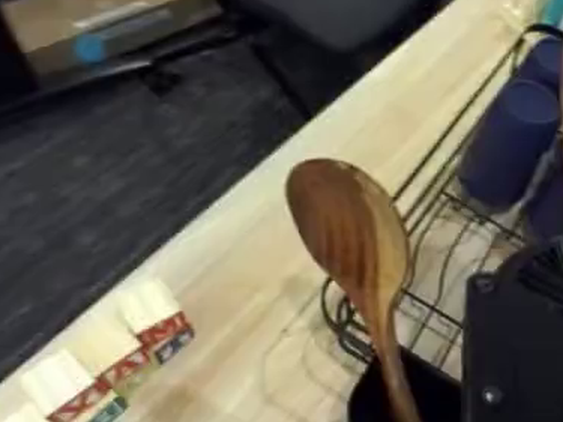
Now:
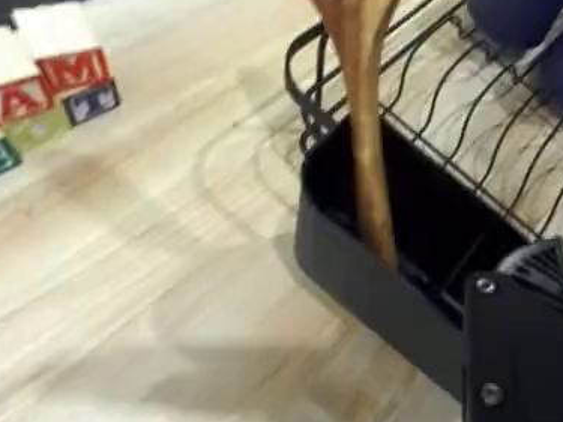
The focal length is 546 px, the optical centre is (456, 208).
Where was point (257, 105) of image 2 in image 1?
[299, 309]
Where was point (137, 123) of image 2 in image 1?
[209, 349]
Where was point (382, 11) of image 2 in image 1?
[392, 295]
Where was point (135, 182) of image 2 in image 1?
[214, 401]
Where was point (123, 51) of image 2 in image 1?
[189, 288]
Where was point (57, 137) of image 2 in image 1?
[151, 377]
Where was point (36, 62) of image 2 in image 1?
[137, 336]
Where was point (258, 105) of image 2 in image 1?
[300, 309]
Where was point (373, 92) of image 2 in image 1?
[392, 339]
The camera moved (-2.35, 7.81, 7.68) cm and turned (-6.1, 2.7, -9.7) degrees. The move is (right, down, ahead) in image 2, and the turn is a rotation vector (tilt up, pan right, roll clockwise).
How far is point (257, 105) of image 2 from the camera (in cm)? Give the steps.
In image 1: (299, 309)
Lens distortion: small
With the camera's turn undone = (299, 309) rotated by (6.1, -2.7, 9.7) degrees = (263, 221)
Parallax in y = 221 − 105 = 116 px
Pixels from centre = 221 − 208 = 13 px
Depth = (focal length × move down − pixels from centre × move ahead) / parallax = (546 × 7.81 − 13 × 7.68) / 116 = (4264.26 − 99.84) / 116 = 4164.42 / 116 = 35.9 cm
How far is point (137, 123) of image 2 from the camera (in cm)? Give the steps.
In image 1: (209, 349)
Lens distortion: small
With the camera's turn undone = (209, 349) rotated by (6.1, -2.7, 9.7) degrees = (166, 246)
Parallax in y = 246 − 123 = 123 px
Pixels from centre = 246 − 208 = 38 px
Depth = (focal length × move down − pixels from centre × move ahead) / parallax = (546 × 7.81 − 38 × 7.68) / 123 = (4264.26 − 291.84) / 123 = 3972.42 / 123 = 32.3 cm
